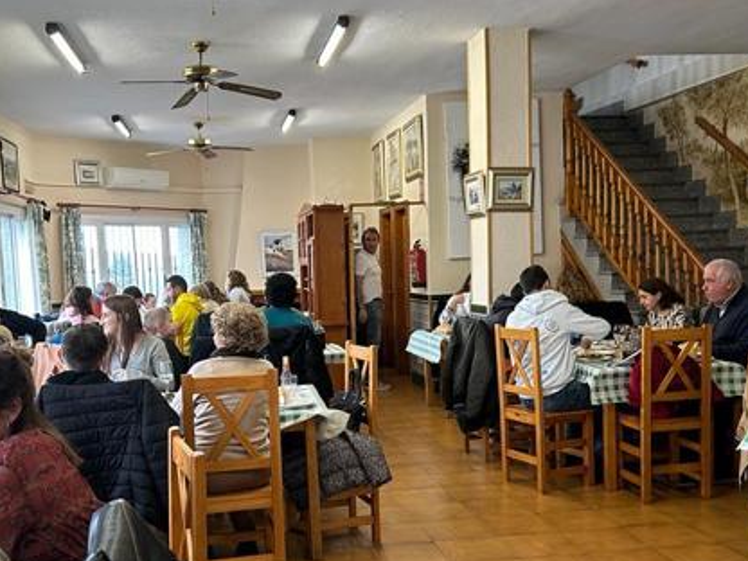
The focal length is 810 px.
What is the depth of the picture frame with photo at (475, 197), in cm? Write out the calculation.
Opposite edges: (474, 172), (476, 216)
Actual span ≈ 37.6 cm
Span in the image = √((476 - 474)² + (216 - 172)²) = 44 px
Distance = focal length · actual span / span in the image = 810 · 37.6 / 44 = 692.2 cm
